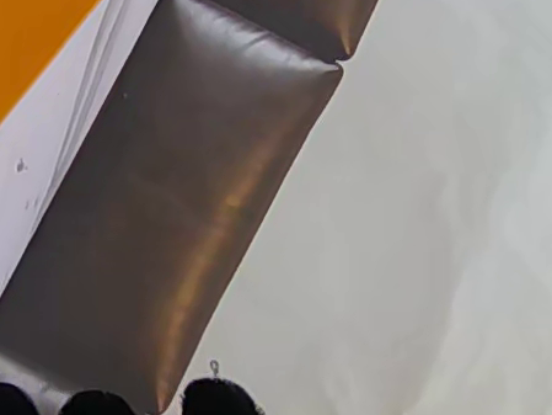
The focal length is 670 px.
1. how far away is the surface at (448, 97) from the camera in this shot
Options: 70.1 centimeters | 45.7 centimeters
70.1 centimeters
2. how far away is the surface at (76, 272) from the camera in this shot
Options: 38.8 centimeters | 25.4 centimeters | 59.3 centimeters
59.3 centimeters
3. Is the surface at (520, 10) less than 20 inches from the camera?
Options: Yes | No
No
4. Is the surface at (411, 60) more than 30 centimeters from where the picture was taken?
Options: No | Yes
Yes
